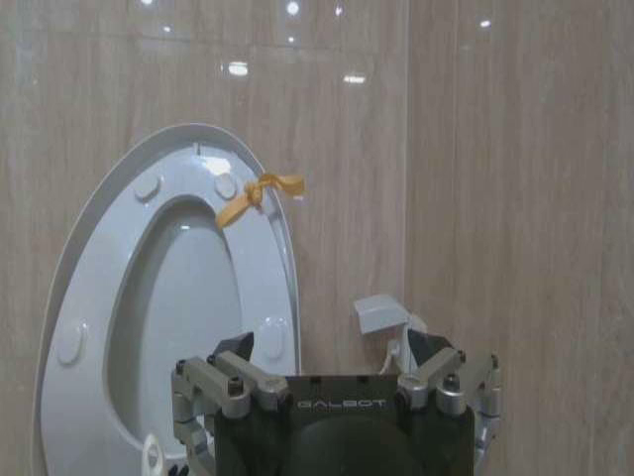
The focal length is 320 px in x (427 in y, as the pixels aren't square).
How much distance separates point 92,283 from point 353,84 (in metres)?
0.646

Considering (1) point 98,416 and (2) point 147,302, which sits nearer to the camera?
(1) point 98,416

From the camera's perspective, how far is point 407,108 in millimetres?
819

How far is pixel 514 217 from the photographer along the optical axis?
43.6 centimetres

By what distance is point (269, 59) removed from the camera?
794 millimetres

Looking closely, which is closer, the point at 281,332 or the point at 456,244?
the point at 281,332

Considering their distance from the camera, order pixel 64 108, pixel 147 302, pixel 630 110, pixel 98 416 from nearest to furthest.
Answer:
pixel 630 110 → pixel 98 416 → pixel 147 302 → pixel 64 108

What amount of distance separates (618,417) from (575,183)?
178mm

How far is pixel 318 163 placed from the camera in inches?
32.19

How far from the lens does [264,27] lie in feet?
2.589

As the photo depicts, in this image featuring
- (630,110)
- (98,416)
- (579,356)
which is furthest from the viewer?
(98,416)

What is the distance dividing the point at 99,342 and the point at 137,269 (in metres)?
0.095

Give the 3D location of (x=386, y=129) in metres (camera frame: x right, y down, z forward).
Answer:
(0.178, -0.223, 0.825)

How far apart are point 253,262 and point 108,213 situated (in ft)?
0.785

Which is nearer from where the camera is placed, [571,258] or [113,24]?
[571,258]

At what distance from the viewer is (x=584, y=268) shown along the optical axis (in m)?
0.331

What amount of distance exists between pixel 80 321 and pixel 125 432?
0.138m

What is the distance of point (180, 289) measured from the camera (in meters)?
0.537

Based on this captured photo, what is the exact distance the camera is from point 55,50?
2.484ft

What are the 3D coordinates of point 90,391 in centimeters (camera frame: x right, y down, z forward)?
(-32.2, 15.6, 45.1)

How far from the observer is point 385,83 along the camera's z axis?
81.9cm

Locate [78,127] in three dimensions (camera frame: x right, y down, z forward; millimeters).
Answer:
(-578, -213, 768)

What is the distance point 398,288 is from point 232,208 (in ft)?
1.652
